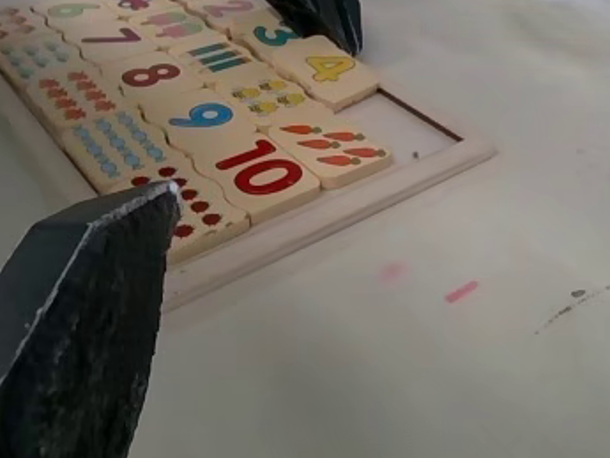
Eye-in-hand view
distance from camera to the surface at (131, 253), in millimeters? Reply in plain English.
The surface at (131, 253) sits 87 mm from the camera.
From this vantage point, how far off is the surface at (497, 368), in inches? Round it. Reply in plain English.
In camera coordinates, the surface at (497, 368) has a depth of 6 in.
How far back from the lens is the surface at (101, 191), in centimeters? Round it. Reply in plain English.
Along the camera's viewing axis, the surface at (101, 191) is 21 cm out.
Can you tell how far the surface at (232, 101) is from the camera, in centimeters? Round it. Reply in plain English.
The surface at (232, 101) lies at roughly 25 cm from the camera.
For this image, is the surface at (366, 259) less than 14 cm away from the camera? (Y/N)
N
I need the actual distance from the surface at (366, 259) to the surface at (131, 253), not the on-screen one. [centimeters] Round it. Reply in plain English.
The surface at (366, 259) and the surface at (131, 253) sit about 11 cm from each other.
